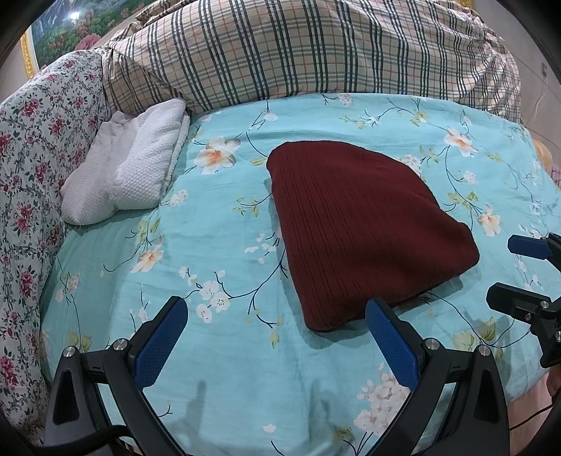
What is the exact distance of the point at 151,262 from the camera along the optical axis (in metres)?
0.290

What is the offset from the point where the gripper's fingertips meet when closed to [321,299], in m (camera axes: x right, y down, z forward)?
(0.040, 0.021, 0.051)

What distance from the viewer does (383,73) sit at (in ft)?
1.292

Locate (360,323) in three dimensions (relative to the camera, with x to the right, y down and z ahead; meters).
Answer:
(0.089, 0.094, 0.203)

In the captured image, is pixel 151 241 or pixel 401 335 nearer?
pixel 401 335

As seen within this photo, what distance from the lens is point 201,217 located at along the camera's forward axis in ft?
1.079

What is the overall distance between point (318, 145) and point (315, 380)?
30.8 cm

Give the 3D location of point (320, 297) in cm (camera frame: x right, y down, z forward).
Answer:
(3.9, 5.5, 18.2)

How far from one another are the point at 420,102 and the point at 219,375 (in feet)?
2.307

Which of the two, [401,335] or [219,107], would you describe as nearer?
[401,335]

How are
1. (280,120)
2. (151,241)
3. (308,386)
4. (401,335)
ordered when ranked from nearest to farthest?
(401,335) < (308,386) < (151,241) < (280,120)

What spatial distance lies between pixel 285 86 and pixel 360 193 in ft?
1.331

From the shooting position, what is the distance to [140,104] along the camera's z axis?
462mm

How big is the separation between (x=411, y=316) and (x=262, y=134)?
0.412 meters

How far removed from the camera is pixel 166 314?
0.089 m

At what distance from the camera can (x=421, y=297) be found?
0.205 meters

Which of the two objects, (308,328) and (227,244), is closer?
(308,328)

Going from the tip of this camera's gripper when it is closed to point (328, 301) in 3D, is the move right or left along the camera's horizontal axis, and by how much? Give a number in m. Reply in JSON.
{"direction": "right", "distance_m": 0.045}

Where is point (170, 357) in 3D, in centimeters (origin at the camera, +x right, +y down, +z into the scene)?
(-12.4, 14.5, 20.4)

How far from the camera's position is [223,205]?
0.339 meters

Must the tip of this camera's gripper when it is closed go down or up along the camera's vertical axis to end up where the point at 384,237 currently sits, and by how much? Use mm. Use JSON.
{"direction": "up", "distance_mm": 32}

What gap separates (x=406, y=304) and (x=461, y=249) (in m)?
0.096

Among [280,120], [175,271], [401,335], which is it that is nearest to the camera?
[401,335]

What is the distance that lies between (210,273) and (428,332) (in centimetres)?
27.7

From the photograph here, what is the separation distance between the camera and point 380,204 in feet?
0.713

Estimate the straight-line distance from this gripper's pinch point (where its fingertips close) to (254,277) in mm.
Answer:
133

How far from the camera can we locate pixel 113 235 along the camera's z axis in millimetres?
341
